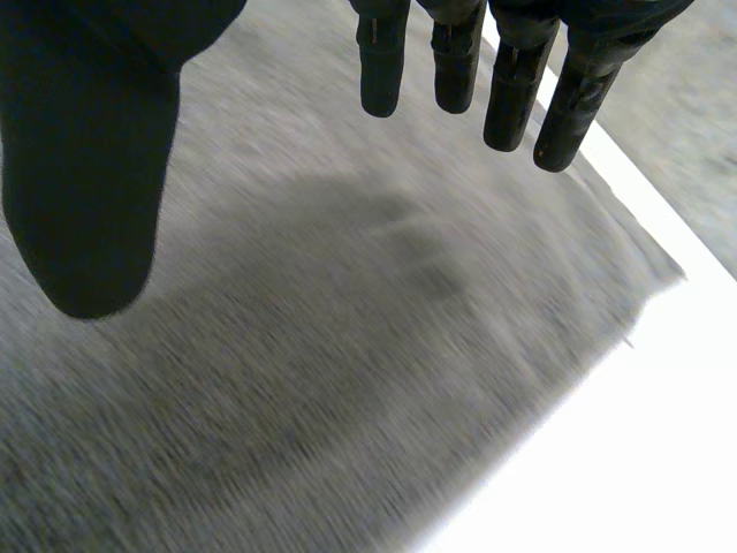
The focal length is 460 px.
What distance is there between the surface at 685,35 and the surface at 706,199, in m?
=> 0.198
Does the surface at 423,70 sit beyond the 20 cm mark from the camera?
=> Yes.
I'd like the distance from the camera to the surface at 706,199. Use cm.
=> 54.6
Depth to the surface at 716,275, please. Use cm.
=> 51.2
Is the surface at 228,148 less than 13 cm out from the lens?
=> No.
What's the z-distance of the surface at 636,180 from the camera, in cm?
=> 56.2
